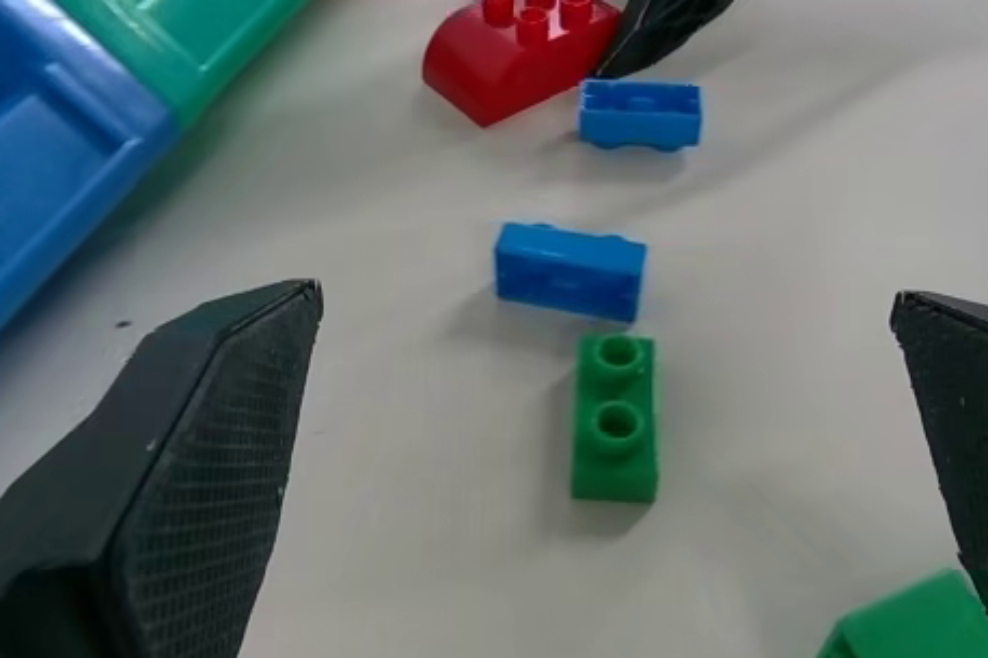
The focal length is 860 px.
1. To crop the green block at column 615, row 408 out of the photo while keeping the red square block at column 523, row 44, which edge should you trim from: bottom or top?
bottom
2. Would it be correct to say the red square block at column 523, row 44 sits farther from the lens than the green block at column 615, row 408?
yes
